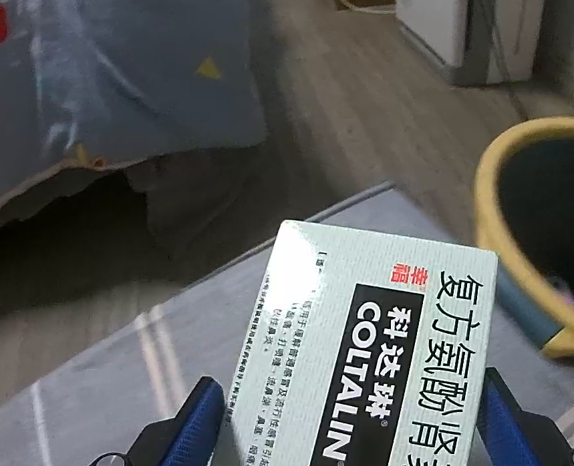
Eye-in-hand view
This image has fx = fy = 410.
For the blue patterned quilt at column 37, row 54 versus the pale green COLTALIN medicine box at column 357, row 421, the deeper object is the blue patterned quilt.
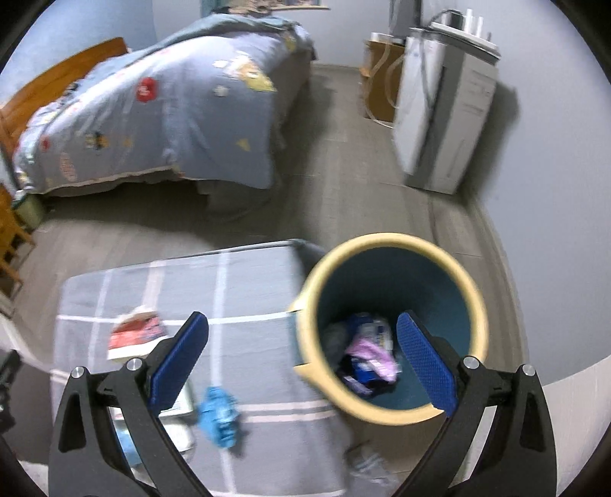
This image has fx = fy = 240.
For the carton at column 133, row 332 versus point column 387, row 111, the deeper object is point column 387, row 111.
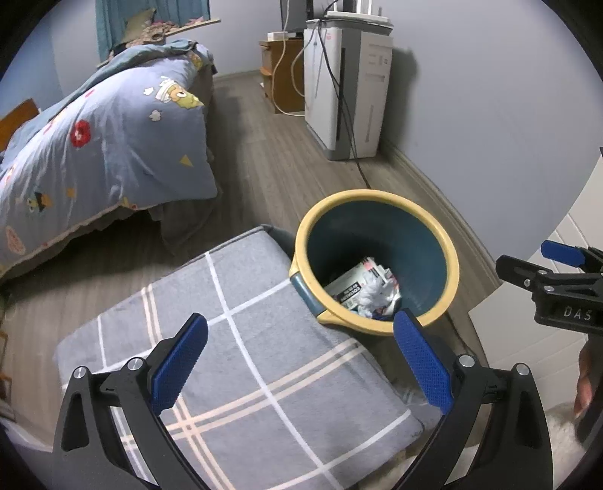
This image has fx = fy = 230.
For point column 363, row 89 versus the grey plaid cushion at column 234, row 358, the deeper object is point column 363, row 89.
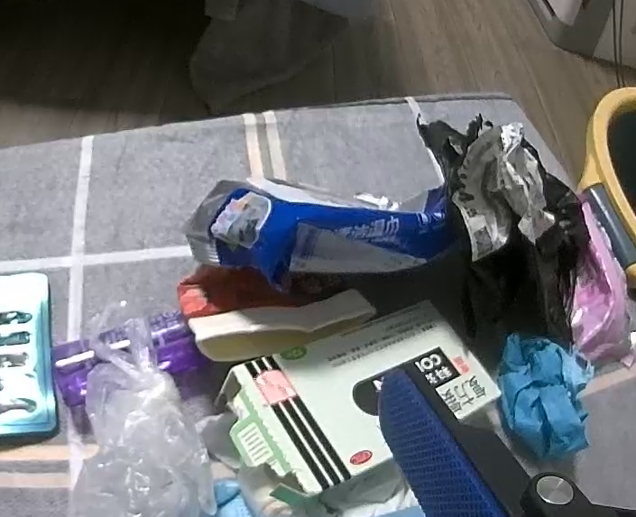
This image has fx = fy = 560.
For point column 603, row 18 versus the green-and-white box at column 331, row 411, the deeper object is point column 603, row 18.
